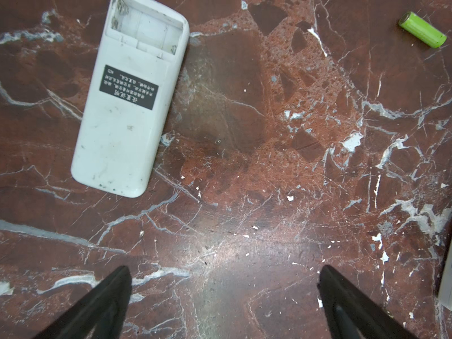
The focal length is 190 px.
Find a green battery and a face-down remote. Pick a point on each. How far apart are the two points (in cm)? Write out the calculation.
Green battery: pixel (423, 34), depth: about 17.1 cm
Face-down remote: pixel (128, 99), depth: about 13.5 cm
Gap across the image: about 25.6 cm
Depth gap = 17.1 - 13.5 = 3.6 cm
Total distance = sqrt(gap across the image^2 + depth gap^2) = sqrt(25.6^2 + 3.6^2) = 25.9 cm
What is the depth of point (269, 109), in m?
0.168
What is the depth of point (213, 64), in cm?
15.8
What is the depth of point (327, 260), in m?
0.195
